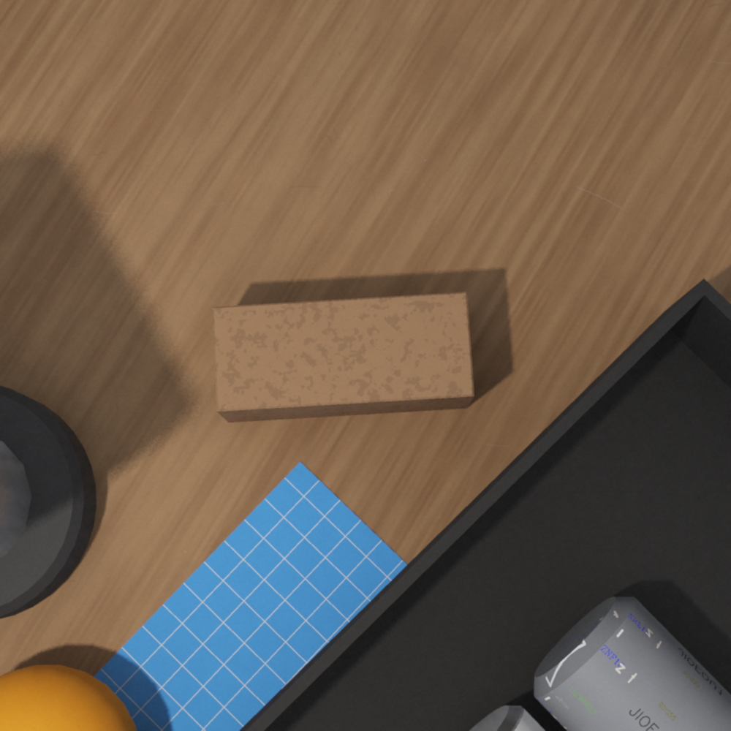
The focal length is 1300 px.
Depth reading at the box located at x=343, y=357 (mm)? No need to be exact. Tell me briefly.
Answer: About 568mm.
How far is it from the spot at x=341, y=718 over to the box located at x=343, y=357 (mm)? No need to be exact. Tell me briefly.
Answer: 164mm
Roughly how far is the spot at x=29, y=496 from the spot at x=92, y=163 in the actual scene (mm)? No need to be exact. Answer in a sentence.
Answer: I'd say 168mm.
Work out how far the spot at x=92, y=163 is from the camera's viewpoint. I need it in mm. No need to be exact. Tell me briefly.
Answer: Maybe 631mm.
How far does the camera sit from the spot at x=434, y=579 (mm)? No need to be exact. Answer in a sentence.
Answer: The spot at x=434, y=579 sits about 598mm away.
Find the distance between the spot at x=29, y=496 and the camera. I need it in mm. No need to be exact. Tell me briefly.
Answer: Depth: 570mm.
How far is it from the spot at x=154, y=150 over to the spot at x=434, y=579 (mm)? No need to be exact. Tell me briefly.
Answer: Just about 245mm.
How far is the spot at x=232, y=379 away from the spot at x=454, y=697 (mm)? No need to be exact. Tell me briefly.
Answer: About 176mm.
